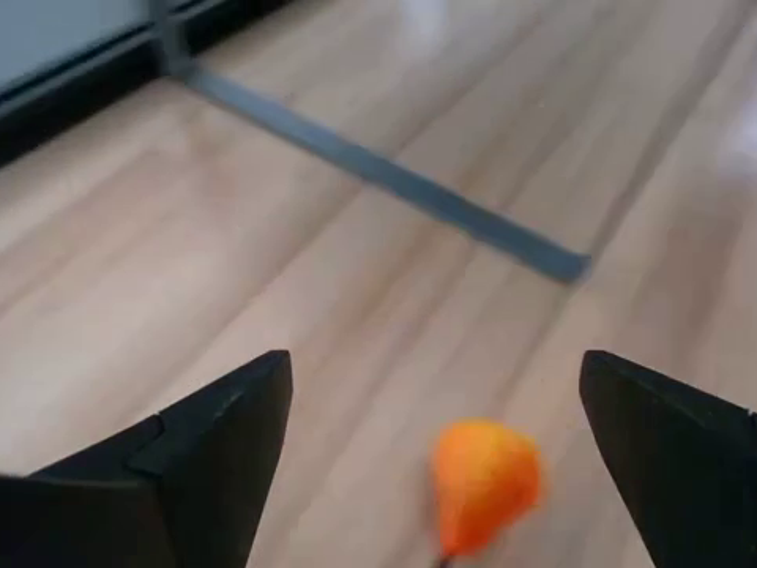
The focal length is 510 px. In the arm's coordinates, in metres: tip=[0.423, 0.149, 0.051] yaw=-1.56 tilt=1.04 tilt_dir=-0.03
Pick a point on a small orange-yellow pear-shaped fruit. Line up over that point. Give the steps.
Small orange-yellow pear-shaped fruit: at (486, 459)
Going straight down, the gripper lands at: (417, 466)
Gap right in the image ≈ 0.014 m
Gap up in the image ≈ -0.007 m
Image right, in the arm's axes = (cos(yaw), sin(yaw)) = (cos(-1.56), sin(-1.56)) = (0.011, -1.000)
Image up, in the arm's axes = (-sin(yaw), cos(yaw)) = (1.000, 0.011)
Move = gap right × image right + gap up × image up = 0.014 × (0.011, -1.000) + (-0.007) × (1.000, 0.011) = (-0.007, -0.014) m
New position = tip + move = (0.423, 0.149) + (-0.007, -0.014) = (0.416, 0.135) m
Distance to move = √((-0.007)² + (-0.014)²) = 0.016 m
Lined up before moving (within 0.02 m)? 0.016 < 0.02, so yes
